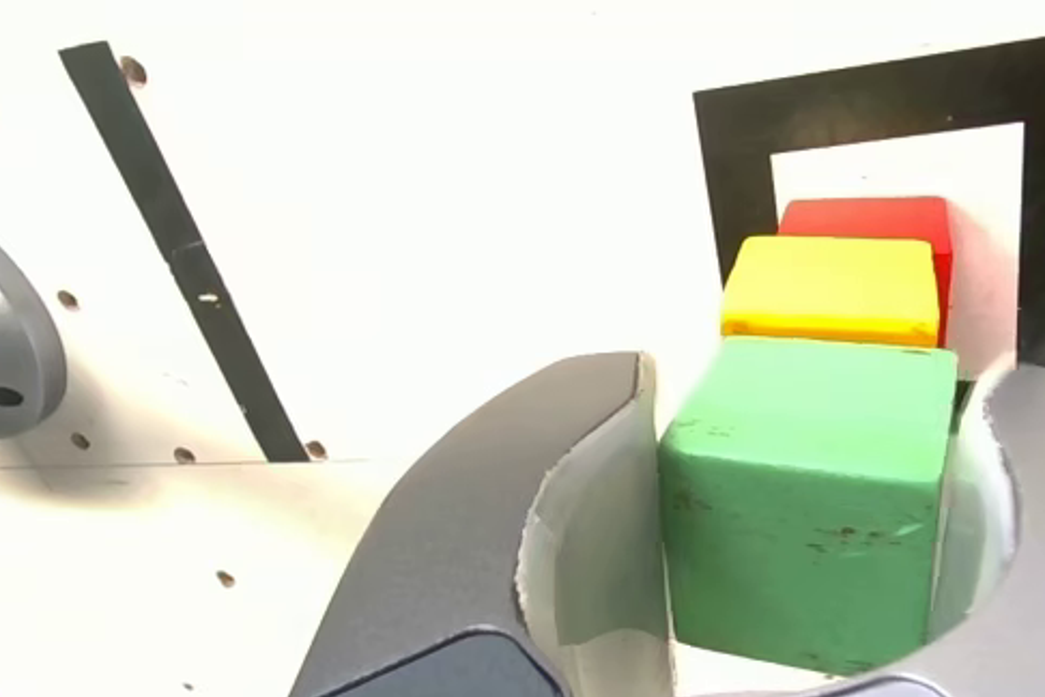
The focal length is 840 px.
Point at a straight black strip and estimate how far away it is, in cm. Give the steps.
Pixel: (170, 248)
Endpoints: (81, 45), (294, 461)
Size in pixels = sqrt((294 - 81)^2 + (461 - 45)^2) = 467 px
Real size ≈ 15.0 cm
Distance = focal length * real size / size in pixels = 840 * 15.0 / 467 = 27.0 cm
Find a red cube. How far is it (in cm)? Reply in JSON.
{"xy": [884, 220], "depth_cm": 20.7}
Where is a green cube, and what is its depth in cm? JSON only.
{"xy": [803, 530], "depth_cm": 11.6}
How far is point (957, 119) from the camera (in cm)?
20.5
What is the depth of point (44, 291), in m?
0.307
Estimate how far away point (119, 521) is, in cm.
37.1
